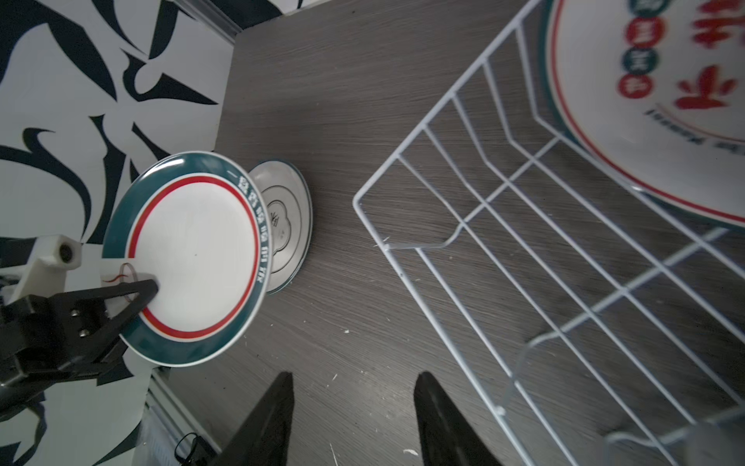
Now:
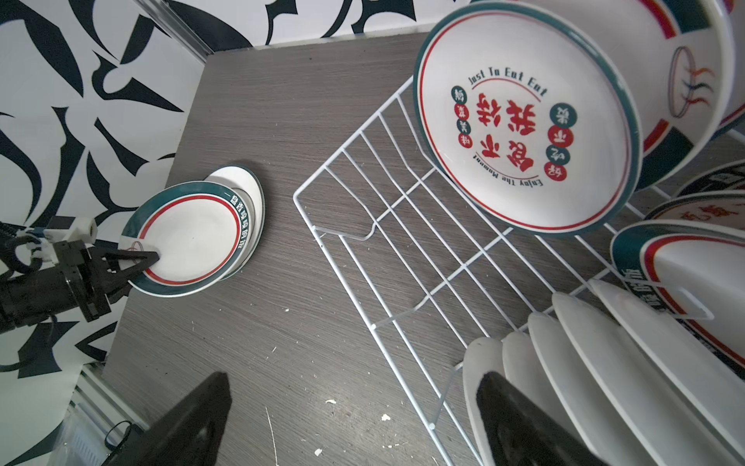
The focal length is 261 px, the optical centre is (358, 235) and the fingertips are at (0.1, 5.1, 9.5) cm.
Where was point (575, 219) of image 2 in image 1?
out of view
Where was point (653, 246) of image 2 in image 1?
out of view
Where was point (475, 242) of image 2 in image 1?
[642, 251]
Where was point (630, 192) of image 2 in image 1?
out of view
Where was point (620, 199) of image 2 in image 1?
out of view
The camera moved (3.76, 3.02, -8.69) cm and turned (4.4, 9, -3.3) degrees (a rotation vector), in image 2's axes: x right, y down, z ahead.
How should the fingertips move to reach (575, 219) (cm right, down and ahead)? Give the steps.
Match in image 1: out of view, so can't triangulate
Depth ≈ 21.1 cm
Right of the camera = (x - centre x) · depth / focal length = (575 - 358) · 21.1 / 261 = 17.5 cm
Down from the camera = (y - centre y) · depth / focal length = (219 - 235) · 21.1 / 261 = -1.3 cm
From the fingertips = (right, down, depth) - fingertips = (17.5, -1.3, 21.1) - (0.1, 5.1, 9.5) = (17.4, -6.4, 11.6) cm
Is that point where the fingertips would close? no
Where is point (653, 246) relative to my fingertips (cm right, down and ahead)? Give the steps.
Match in image 1: out of view, so can't triangulate
Depth ≈ 19.5 cm
Right of the camera = (x - centre x) · depth / focal length = (653 - 358) · 19.5 / 261 = 22.0 cm
Down from the camera = (y - centre y) · depth / focal length = (246 - 235) · 19.5 / 261 = 0.8 cm
From the fingertips = (right, down, depth) - fingertips = (22.0, 0.8, 19.5) - (0.1, 5.1, 9.5) = (21.9, -4.3, 10.0) cm
Is that point where the fingertips would close? no
